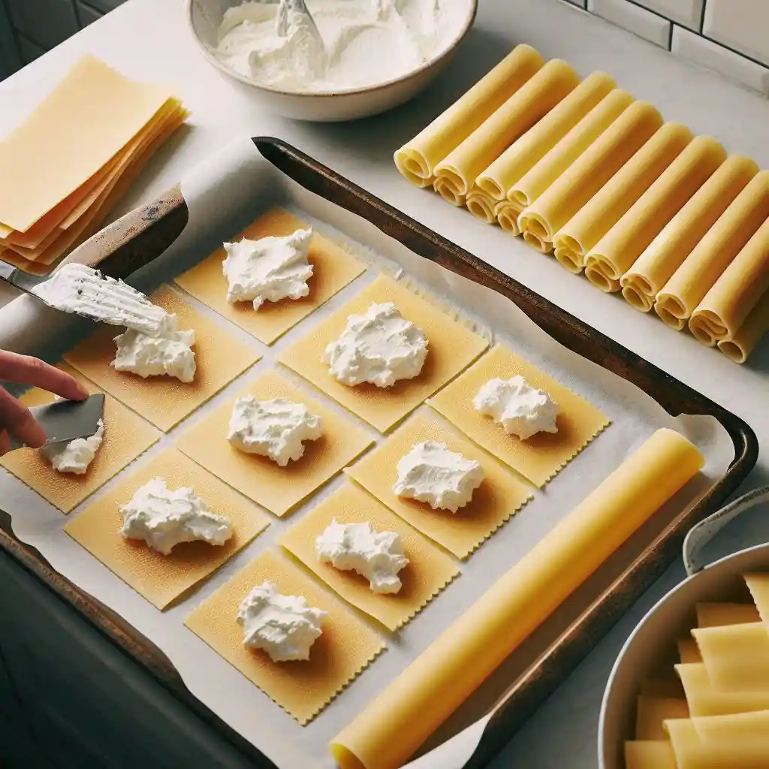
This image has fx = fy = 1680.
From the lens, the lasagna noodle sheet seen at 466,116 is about 1.229 metres away.
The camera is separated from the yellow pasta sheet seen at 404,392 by 1.150 metres.
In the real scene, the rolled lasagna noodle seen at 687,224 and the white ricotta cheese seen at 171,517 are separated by 0.401 metres, point to point.
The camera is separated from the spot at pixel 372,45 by 1.284 metres.
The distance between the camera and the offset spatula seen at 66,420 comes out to 1.122 metres.
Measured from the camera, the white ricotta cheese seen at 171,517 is 1.068 metres away.
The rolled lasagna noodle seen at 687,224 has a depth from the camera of 1.147 metres.
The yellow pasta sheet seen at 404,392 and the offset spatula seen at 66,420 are 0.228 metres apart.
